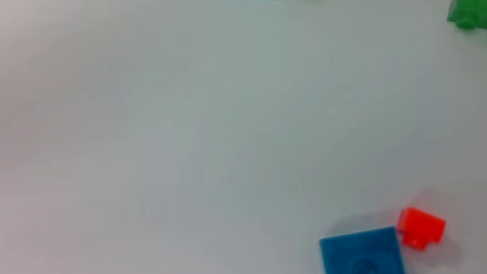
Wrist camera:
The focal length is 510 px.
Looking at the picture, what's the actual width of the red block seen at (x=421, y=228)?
approximately 1.8 centimeters
